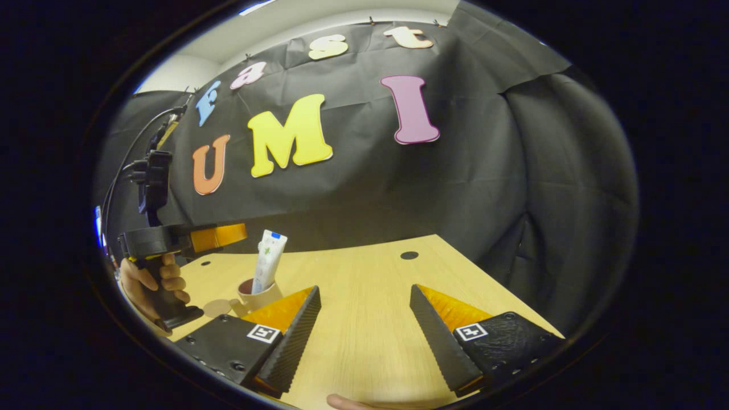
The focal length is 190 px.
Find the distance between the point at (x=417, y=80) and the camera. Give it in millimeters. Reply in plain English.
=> I'd say 471 millimetres.
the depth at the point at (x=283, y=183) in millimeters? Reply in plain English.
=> It's 609 millimetres away.
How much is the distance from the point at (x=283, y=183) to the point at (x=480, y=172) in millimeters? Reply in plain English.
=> My estimate is 723 millimetres.
